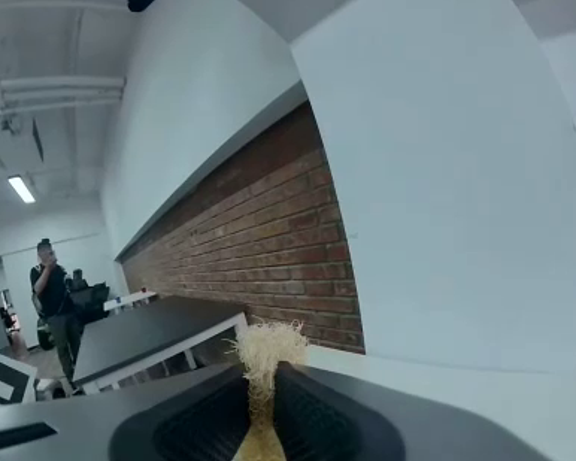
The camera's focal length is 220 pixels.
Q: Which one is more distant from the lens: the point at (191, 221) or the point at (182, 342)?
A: point at (191, 221)
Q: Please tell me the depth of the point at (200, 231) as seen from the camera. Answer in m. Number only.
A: 1.23
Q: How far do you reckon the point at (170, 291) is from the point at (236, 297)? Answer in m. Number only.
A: 1.07
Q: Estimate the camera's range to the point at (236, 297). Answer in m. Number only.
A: 1.09
